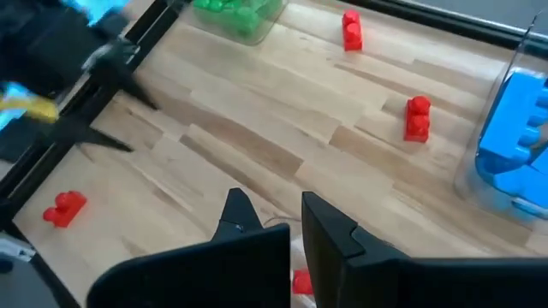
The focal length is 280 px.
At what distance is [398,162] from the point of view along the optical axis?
0.419 m

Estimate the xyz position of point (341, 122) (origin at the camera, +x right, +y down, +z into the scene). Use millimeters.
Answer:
(103, -53, 462)

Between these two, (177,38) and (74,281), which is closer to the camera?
(74,281)

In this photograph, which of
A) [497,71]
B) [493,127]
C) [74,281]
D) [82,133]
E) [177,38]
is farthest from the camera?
[177,38]

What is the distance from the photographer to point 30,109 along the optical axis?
231mm

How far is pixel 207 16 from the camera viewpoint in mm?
566

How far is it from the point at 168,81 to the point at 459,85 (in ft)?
1.791

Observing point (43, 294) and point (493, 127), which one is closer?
point (493, 127)

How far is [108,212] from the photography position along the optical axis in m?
0.510

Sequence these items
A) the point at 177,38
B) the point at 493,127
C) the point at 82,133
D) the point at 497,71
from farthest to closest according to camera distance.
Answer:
the point at 177,38, the point at 497,71, the point at 493,127, the point at 82,133

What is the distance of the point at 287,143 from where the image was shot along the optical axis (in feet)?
1.549

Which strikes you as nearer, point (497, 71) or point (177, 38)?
point (497, 71)

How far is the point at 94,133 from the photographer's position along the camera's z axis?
27.0 cm

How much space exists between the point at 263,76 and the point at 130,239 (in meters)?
0.380

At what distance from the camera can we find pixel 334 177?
43.3cm

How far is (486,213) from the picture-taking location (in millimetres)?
369

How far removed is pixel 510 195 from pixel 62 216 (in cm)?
69.6

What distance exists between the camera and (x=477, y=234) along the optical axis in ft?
1.192

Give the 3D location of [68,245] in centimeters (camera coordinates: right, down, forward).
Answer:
(-39.2, 16.8, 50.7)

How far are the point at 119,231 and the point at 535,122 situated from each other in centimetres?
66.6

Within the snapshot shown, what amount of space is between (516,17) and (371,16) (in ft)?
0.743

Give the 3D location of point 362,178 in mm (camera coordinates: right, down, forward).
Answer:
(127, 36, 422)

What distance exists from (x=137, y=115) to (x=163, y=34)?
0.212 metres
